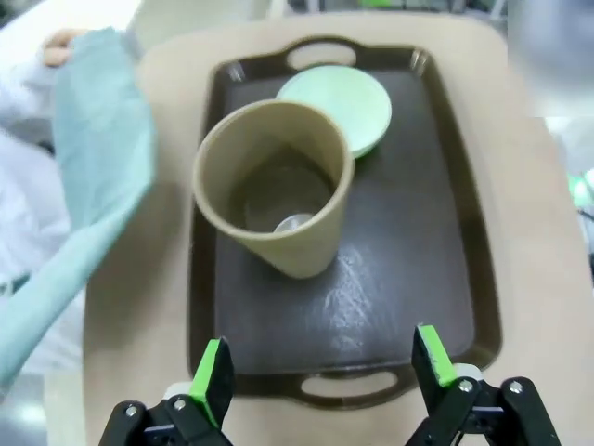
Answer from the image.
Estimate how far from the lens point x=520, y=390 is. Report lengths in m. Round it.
The range from the camera to point x=520, y=390 is 0.08 m.
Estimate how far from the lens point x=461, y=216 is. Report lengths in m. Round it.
The range from the camera to point x=461, y=216 is 0.32 m.
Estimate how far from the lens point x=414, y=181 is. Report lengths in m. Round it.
The range from the camera to point x=414, y=181 is 0.34 m.
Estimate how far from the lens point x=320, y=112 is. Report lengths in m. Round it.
The range from the camera to point x=320, y=112 is 0.19 m.
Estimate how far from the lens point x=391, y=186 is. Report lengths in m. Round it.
The range from the camera to point x=391, y=186 is 0.34 m.
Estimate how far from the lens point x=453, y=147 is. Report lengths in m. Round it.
The range from the camera to point x=453, y=147 is 0.34 m.
